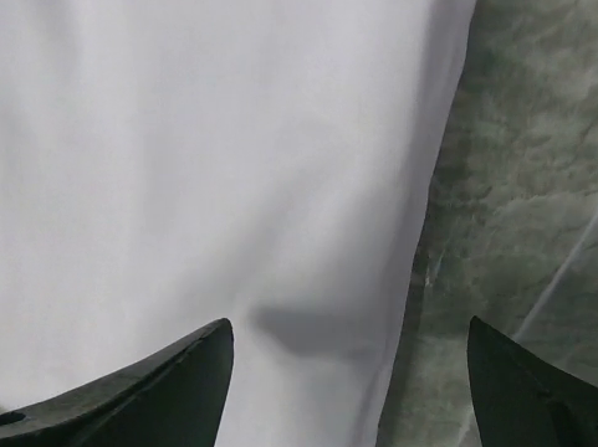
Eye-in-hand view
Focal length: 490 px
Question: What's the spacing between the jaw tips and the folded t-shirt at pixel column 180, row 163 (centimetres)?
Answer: 7 centimetres

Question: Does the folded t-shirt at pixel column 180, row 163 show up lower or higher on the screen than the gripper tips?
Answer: higher

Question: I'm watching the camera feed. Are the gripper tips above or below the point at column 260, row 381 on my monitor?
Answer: above

